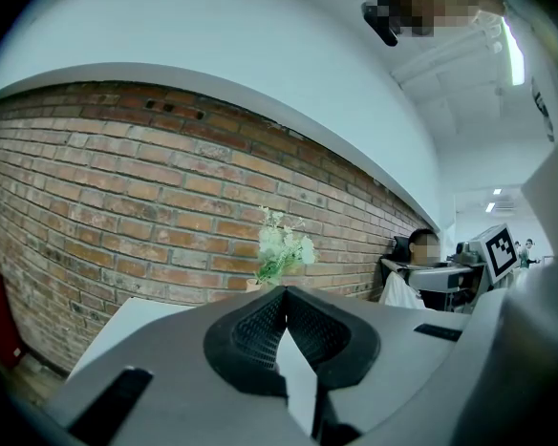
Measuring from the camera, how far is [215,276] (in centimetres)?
42.4

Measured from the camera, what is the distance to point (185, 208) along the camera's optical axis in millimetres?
384

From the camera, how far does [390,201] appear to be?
870 millimetres

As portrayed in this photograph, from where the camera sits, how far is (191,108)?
36.1 cm

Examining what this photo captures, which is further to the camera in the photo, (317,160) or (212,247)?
(317,160)

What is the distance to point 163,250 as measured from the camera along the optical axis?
1.178ft

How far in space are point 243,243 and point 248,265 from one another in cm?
8.1

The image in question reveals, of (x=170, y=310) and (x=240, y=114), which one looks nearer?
(x=170, y=310)

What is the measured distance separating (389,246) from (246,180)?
1.043 m

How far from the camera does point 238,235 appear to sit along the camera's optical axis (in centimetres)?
45.4

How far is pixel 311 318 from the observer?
7.3 cm

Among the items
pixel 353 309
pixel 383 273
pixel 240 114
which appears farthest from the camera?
pixel 383 273

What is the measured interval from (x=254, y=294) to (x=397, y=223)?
4.098 feet

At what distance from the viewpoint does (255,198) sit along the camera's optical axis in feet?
1.555

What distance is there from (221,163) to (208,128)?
0.133 meters

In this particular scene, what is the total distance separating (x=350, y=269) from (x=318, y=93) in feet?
2.646

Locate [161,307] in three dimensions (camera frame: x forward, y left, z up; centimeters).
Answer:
(33.2, 35.0, -25.6)

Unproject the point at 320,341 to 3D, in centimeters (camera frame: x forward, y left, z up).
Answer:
(6.4, -2.2, -6.5)

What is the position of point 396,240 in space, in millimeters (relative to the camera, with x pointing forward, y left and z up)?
(826, -802, -126)

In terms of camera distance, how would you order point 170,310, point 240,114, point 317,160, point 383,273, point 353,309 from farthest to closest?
point 383,273 > point 317,160 > point 240,114 > point 170,310 > point 353,309

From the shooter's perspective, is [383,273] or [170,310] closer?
[170,310]

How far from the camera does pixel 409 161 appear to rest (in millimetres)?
737

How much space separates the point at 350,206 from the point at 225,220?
22.81 inches
